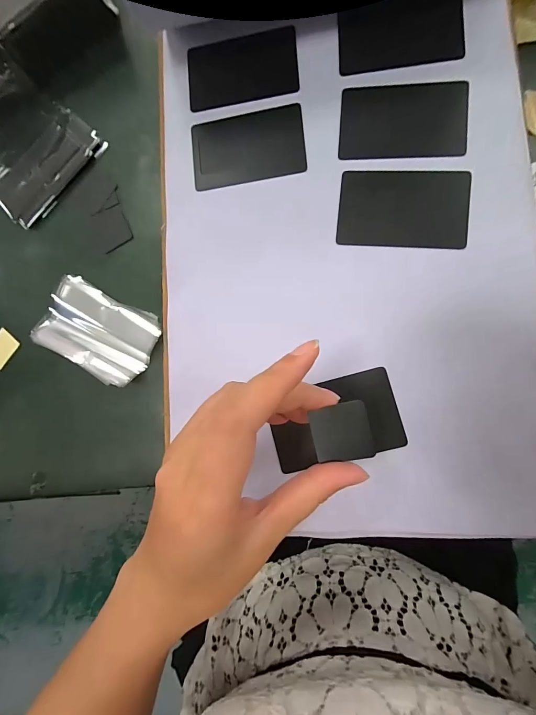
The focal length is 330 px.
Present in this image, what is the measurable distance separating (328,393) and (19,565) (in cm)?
142.5

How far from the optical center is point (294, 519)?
158 mm

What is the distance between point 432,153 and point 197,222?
173 millimetres

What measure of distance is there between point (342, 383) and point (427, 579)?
235 mm

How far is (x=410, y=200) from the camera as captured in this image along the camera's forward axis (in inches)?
8.99

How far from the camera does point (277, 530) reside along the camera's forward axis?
15.6cm

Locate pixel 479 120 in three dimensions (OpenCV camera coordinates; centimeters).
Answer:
(14.3, -16.0, 22.2)

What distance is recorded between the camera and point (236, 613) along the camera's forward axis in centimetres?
31.9

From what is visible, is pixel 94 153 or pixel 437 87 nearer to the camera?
pixel 437 87

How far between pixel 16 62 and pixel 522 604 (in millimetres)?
1315

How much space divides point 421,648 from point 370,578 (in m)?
0.057

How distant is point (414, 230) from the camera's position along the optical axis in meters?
0.226

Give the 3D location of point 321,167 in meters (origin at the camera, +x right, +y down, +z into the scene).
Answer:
(0.039, -0.139, 0.239)

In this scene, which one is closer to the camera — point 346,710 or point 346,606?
point 346,710

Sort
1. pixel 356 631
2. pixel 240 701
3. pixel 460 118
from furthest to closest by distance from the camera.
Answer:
pixel 356 631, pixel 460 118, pixel 240 701

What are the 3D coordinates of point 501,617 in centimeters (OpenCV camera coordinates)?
(22.1, 24.7, 31.2)

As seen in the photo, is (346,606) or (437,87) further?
(346,606)

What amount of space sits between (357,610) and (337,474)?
203 millimetres

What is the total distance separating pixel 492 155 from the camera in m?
0.218

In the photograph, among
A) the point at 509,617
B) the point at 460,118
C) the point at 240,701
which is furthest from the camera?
the point at 509,617

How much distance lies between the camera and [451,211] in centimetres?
22.2

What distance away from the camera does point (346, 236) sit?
0.231 metres

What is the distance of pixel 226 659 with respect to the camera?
0.300 meters
